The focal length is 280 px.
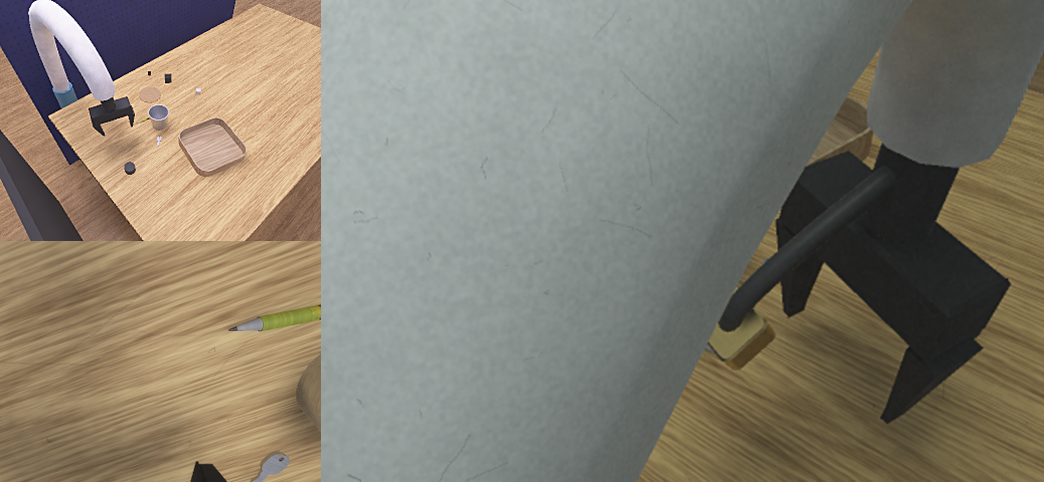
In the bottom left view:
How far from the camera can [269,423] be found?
0.688ft

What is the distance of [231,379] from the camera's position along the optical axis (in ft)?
0.610

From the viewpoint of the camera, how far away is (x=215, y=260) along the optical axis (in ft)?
0.501

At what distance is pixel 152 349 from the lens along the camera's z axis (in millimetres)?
163

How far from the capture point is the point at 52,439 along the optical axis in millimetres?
171

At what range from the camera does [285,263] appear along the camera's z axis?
0.537 feet

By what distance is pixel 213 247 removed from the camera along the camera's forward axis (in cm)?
15.0

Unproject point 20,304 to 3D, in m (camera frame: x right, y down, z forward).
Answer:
(-0.072, -0.029, 0.134)

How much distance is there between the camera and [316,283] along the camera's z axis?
173 mm

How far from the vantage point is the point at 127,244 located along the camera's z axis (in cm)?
13.8
